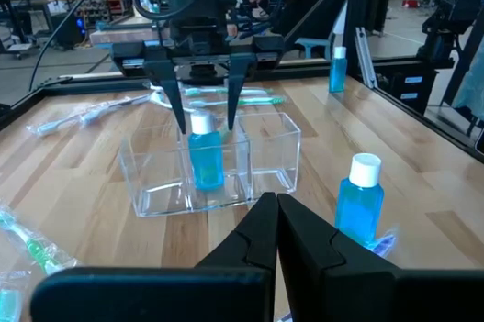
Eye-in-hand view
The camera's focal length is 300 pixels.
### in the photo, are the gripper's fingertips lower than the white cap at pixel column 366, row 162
Yes.

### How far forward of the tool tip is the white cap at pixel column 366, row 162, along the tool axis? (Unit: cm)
That'd be 13.5 centimeters.

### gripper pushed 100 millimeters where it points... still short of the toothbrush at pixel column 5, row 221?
Yes.

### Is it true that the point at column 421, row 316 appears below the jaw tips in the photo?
Yes.

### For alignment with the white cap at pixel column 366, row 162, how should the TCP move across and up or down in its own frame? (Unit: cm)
Move the gripper 8.9 centimeters to the right and 3.2 centimeters down.

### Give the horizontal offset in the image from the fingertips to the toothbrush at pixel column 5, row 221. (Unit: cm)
29.4 centimeters to the left, approximately.

